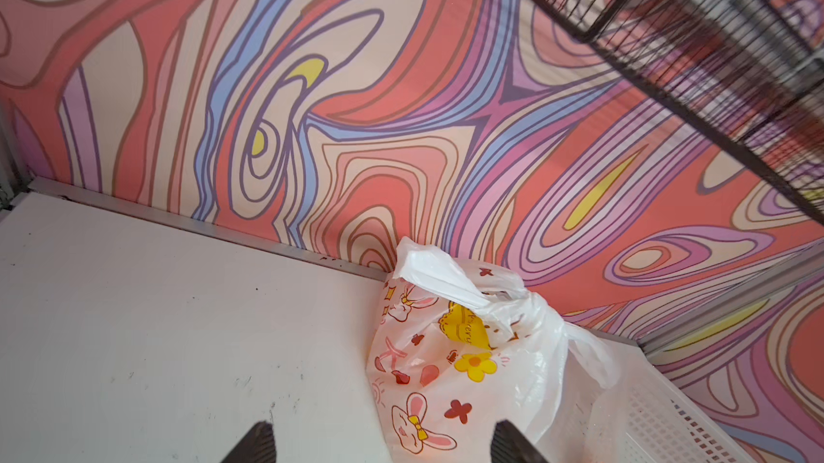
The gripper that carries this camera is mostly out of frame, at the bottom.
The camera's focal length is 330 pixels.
For alignment with the bag at (471,341), the direction of travel is right.
The forward offset of the bag at (471,341) from the gripper's fingertips along the tool axis is 19.9 cm.
